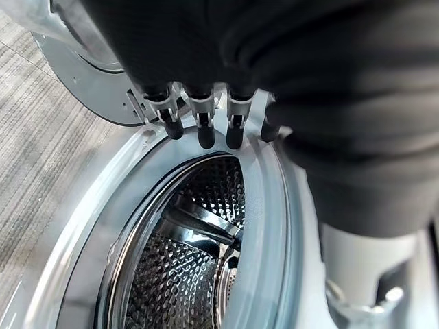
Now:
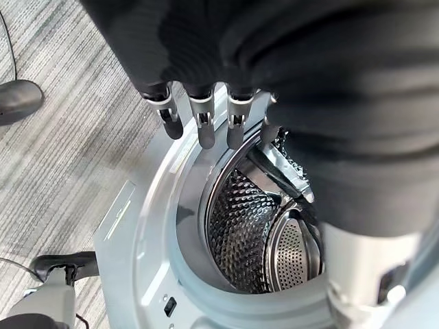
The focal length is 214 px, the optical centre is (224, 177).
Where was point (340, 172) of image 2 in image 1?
on the gripper
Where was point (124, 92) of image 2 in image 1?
[7, 177]
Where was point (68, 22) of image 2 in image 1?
out of view
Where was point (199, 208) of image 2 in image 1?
[105, 301]
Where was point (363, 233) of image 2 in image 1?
on the gripper
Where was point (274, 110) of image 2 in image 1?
on the gripper
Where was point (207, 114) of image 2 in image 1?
on the gripper
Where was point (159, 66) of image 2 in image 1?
on the gripper
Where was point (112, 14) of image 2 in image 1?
on the gripper
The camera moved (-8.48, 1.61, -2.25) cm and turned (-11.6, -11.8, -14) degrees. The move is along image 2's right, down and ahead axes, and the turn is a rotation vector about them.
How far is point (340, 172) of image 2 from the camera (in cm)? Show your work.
In image 1: it moves with the camera, so can't triangulate
Estimated depth ≈ 6.3 cm
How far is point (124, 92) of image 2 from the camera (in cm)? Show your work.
In image 1: (7, 177)
Lens distortion: small
Corrected for the turn = (7, 177) rotated by (11.6, 11.8, 14) degrees = (85, 95)
Shift in x = 85 − 124 = -39 px
Pixels from centre = 85 − 224 = -139 px
Depth = (focal length × move right − pixels from centre × move ahead) / shift = (214 × (-8.48) − (-139) × (-2.25)) / (-39) = (-1814.72 − 312.75) / (-39) = -2127.47 / (-39) = 54.6 cm
